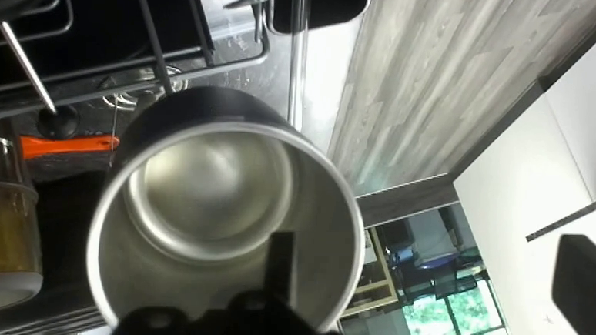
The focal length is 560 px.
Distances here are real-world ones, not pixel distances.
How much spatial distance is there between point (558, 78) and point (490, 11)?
992mm

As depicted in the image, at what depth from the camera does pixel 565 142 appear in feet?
10.63

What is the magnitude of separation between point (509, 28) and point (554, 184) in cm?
118.6

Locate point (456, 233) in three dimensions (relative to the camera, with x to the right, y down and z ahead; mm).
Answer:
(1498, 627, 5260)

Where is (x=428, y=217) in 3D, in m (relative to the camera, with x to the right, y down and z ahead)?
(1.271, 0.488, 5.426)

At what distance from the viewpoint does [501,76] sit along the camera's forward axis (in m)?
3.26

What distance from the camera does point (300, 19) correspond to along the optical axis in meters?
0.32

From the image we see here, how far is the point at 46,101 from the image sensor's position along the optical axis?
31.7cm

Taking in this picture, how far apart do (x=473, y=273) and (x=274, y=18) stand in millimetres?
5168

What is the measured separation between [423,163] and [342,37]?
13.840ft

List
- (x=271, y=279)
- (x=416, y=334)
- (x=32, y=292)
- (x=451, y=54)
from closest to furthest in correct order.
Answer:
(x=271, y=279) < (x=32, y=292) < (x=451, y=54) < (x=416, y=334)

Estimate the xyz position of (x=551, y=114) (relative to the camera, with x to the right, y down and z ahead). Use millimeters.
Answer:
(1525, -319, 3343)

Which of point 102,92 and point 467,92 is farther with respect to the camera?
point 467,92

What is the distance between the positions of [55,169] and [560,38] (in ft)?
9.29

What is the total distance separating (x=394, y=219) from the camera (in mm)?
5542

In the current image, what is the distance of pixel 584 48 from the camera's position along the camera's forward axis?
9.873ft

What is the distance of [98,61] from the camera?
1.107ft

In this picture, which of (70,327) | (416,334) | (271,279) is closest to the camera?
(271,279)

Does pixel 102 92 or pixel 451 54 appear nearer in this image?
pixel 102 92

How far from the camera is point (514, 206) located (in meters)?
3.91

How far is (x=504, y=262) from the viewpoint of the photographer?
4.18 metres

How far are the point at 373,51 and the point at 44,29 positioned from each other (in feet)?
8.18

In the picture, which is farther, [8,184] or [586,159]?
[586,159]
